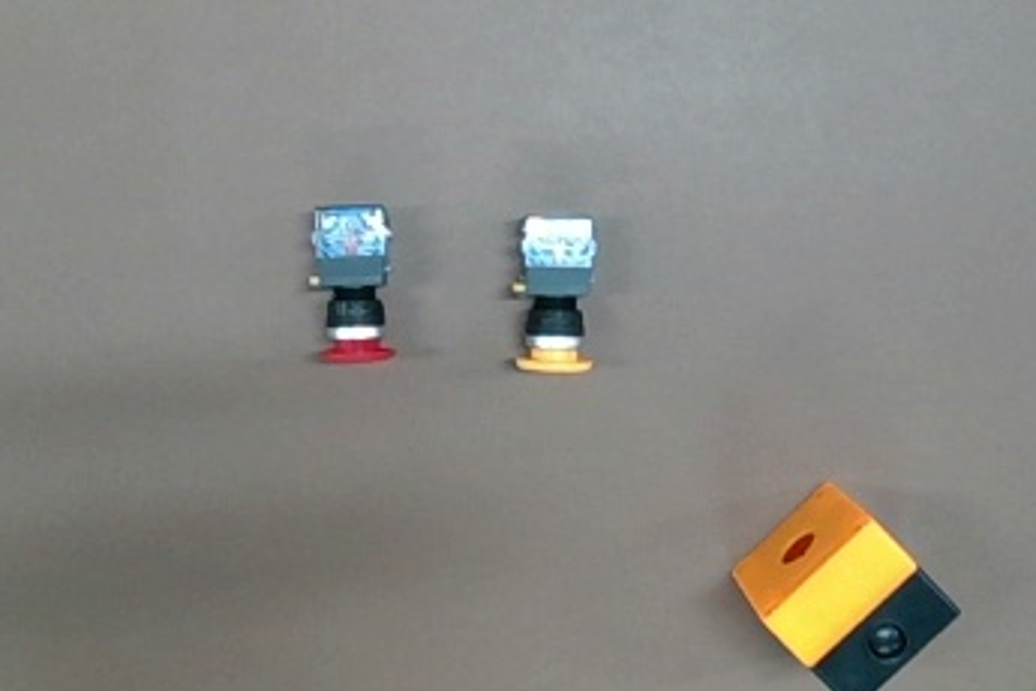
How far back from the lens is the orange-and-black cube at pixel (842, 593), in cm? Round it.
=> 54cm
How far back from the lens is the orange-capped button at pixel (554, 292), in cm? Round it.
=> 57cm
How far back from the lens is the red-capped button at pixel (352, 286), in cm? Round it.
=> 57cm
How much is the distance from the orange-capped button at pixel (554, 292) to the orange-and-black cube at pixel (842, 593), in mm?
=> 197mm
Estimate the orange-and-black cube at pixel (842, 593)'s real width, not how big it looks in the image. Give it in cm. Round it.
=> 9cm
